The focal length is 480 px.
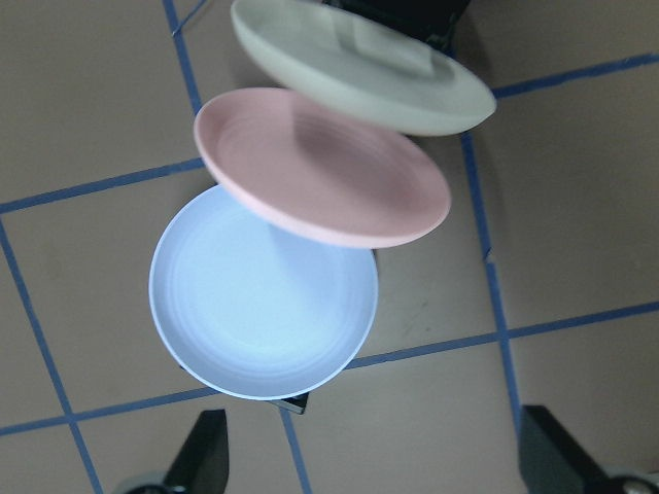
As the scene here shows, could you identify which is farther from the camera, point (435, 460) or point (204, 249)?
point (435, 460)

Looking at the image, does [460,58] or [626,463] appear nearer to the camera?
[460,58]

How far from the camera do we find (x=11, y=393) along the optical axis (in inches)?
20.62

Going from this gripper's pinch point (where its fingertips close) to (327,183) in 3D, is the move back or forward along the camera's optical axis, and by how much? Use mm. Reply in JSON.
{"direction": "forward", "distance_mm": 205}

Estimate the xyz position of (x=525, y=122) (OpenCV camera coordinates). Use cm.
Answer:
(18.2, -11.9, 45.0)

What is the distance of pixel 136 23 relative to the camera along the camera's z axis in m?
0.44

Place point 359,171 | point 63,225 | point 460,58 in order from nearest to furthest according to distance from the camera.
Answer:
point 359,171, point 460,58, point 63,225

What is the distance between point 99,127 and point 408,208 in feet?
1.04

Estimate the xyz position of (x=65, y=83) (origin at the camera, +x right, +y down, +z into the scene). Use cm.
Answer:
(-25.7, -15.9, 45.8)

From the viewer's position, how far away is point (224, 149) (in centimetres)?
34.6

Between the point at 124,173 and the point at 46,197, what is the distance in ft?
0.28

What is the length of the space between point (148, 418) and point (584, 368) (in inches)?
18.33

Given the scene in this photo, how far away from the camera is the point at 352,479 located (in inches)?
20.57

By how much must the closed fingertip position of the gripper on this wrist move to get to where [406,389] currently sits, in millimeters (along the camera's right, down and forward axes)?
(66, 91, 343)

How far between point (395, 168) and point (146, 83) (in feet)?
0.83

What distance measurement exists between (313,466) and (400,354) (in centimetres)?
15.9

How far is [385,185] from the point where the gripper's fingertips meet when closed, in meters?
0.25

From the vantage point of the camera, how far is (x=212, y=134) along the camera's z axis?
0.35 m

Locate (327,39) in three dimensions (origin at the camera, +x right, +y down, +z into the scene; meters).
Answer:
(-0.003, -0.168, 0.384)

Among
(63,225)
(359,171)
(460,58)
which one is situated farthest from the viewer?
(63,225)

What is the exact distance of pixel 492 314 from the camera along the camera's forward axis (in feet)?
1.60

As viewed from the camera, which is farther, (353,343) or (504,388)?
(504,388)

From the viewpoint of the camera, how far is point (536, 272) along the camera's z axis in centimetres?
47.9

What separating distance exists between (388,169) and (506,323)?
0.21m

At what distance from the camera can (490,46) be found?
0.44 meters

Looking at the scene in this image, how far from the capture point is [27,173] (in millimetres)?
478

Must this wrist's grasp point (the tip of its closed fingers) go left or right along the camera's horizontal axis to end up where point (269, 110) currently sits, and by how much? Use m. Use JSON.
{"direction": "left", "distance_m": 0.065}
